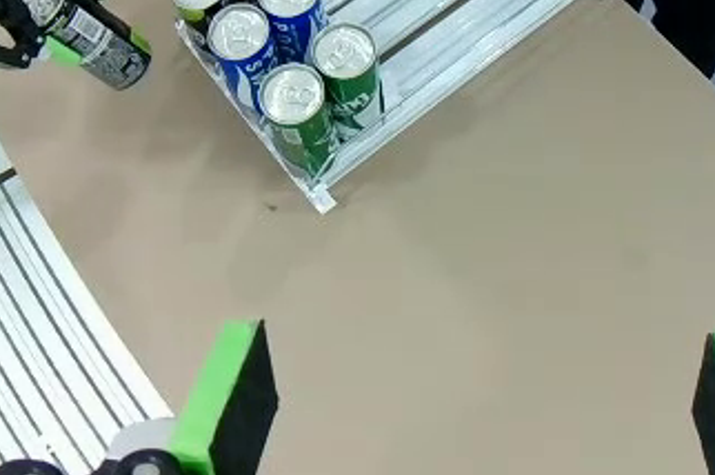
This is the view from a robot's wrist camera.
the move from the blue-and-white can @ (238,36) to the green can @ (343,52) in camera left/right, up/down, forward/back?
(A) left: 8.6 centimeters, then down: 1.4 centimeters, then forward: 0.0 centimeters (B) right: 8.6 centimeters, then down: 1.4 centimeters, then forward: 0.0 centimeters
(B) right: 8.6 centimeters, then down: 1.4 centimeters, then forward: 0.0 centimeters
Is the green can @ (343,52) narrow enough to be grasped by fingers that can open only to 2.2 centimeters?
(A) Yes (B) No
(B) No
